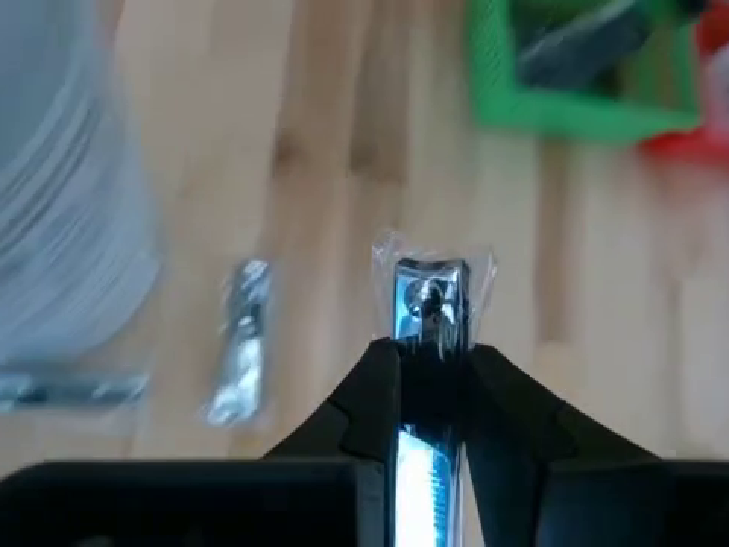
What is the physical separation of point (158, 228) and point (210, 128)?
0.06 meters

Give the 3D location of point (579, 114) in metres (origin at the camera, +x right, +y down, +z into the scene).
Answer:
(0.130, -0.096, 0.292)

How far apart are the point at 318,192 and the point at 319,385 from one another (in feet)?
0.35

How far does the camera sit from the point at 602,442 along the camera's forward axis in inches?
2.40

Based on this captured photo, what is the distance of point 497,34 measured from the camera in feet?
0.90

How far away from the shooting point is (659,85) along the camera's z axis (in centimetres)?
33.4

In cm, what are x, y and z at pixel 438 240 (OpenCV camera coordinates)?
(4.5, -2.0, 30.1)

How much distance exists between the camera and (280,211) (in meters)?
0.27

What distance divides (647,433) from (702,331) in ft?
0.31

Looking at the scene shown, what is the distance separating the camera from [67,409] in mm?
227

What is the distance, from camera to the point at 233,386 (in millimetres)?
250

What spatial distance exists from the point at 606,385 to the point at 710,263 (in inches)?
5.69

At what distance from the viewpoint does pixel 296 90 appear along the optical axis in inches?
11.37

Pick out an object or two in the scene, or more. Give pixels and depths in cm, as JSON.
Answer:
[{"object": "shiny metal clipper", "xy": [429, 310], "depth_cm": 10.1}]

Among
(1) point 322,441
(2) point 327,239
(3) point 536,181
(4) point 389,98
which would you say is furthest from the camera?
(3) point 536,181

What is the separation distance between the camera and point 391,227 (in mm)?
293

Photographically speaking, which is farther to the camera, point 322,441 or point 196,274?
point 196,274

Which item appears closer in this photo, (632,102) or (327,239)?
(327,239)
